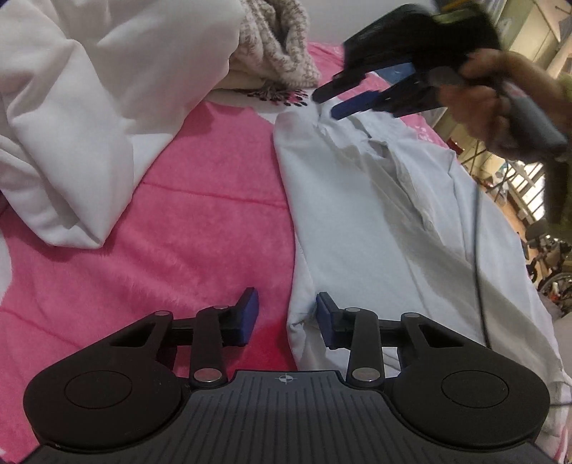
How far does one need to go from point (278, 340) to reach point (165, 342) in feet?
0.253

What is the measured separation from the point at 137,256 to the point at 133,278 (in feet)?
0.050

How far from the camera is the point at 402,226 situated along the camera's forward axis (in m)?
0.232

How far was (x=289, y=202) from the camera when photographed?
20.7cm

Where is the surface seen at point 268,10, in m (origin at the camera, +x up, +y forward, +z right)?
(0.274, 0.242, -0.023)

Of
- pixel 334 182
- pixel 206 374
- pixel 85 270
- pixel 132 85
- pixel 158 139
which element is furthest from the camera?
pixel 334 182

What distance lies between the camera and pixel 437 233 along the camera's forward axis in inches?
9.50

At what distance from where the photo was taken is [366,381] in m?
0.059

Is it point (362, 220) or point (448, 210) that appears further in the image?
point (448, 210)

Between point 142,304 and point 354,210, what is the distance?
0.177 metres

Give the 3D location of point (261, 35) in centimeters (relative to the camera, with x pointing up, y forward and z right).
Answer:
(21.2, 22.5, -2.7)

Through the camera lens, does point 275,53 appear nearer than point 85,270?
No

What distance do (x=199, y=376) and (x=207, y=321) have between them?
1.20 inches

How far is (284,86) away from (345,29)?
1.344 m

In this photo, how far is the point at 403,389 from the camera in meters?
0.052

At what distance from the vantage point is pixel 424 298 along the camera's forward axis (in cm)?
18.8

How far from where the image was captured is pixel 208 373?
62 mm

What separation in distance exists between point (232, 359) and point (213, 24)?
22.0cm

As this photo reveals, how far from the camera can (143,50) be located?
0.131m

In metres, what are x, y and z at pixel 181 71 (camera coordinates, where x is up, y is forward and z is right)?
(0.123, 0.163, -0.080)

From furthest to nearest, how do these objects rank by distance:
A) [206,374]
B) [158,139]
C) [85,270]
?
[158,139]
[85,270]
[206,374]

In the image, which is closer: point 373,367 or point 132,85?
point 373,367

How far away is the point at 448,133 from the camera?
153.0cm
